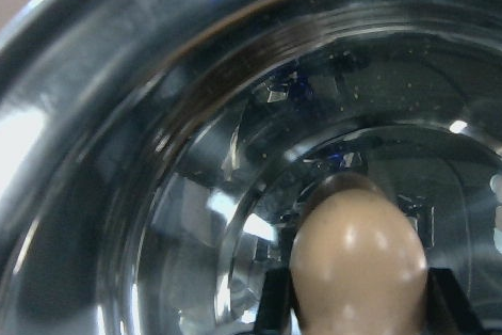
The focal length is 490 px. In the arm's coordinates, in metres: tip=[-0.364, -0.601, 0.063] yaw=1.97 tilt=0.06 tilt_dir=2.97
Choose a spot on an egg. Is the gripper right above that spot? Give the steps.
Egg: pixel (356, 262)
Where the gripper would land: (358, 298)
Error right in the picture ~ -0.003 m
Error up in the picture ~ 0.020 m
Picture right, in the arm's axes = (cos(yaw), sin(yaw)) = (cos(1.97), sin(1.97)) = (-0.389, 0.921)
Picture up, in the arm's axes = (-sin(yaw), cos(yaw)) = (-0.921, -0.389)
Move = error right * picture right + error up * picture up = -0.003 * (-0.389, 0.921) + 0.020 * (-0.921, -0.389) = (-0.017, -0.011) m
Target = tip + move = (-0.364, -0.601) + (-0.017, -0.011) = (-0.381, -0.612) m
Distance to move = sqrt((-0.017)**2 + (-0.011)**2) = 0.02025 m
Lined up (within 0.02 m)? 0.02025 >= 0.02, so no
